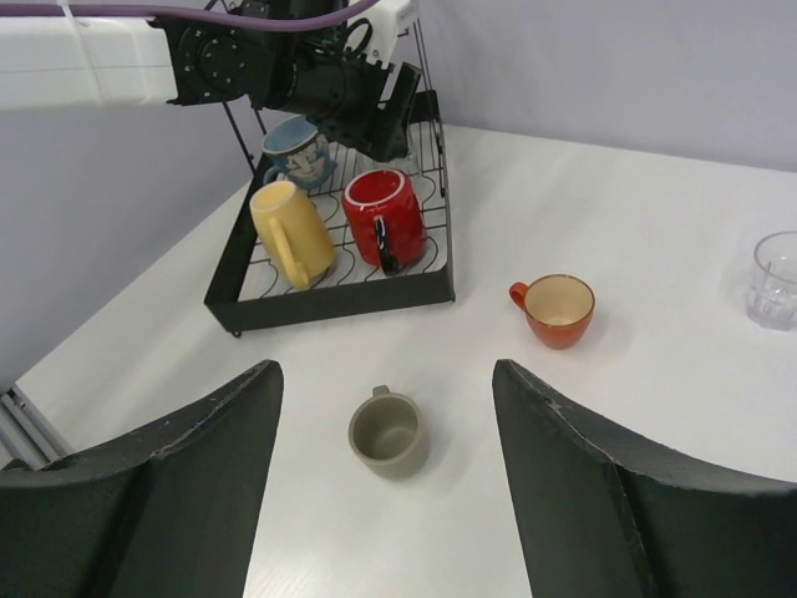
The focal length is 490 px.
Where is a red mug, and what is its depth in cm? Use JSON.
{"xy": [380, 202], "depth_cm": 52.7}
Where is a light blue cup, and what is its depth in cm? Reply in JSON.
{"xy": [297, 150], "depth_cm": 66.9}
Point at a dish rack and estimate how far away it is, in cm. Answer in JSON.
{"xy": [278, 305], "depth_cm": 55.0}
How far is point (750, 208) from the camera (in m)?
0.537
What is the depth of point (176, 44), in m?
0.337
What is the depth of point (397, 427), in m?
0.460
